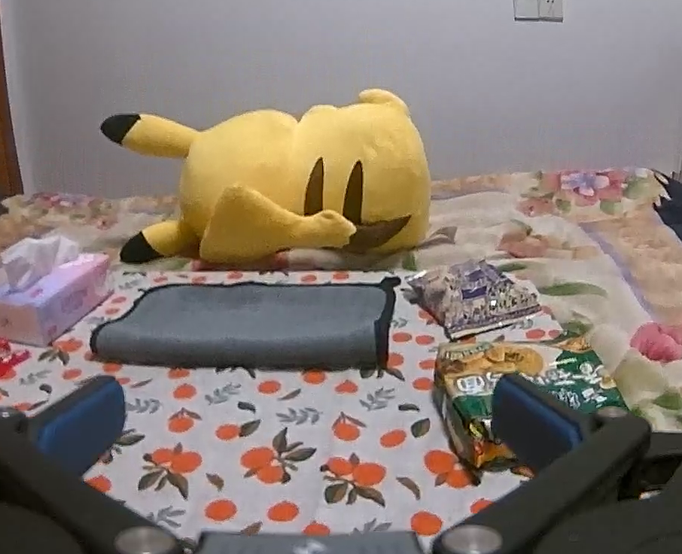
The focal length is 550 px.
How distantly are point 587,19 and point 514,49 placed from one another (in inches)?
11.41

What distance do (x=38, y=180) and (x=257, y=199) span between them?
68.22 inches

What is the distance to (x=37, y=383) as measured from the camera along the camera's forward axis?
0.490 m

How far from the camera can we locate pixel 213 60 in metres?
1.782

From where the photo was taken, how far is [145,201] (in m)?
1.170

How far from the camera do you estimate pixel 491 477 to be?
37.0cm

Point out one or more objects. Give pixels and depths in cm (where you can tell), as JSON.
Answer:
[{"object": "towel", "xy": [245, 324], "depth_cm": 57.9}, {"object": "green snack bag", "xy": [528, 372]}]

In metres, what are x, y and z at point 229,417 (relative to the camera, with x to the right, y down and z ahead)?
(-0.092, 0.118, 0.451)

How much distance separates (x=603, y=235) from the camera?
2.816 feet

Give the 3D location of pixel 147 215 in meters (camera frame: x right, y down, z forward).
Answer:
(-0.394, -0.123, 1.089)

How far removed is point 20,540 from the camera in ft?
0.166

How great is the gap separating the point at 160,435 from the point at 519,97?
5.496ft

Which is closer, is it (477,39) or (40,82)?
(477,39)

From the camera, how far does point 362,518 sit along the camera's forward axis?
1.095 feet

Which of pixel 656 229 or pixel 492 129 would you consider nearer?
pixel 656 229

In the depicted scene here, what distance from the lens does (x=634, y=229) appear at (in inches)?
34.18

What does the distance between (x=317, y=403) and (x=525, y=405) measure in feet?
1.210

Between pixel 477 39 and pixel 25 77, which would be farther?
pixel 25 77
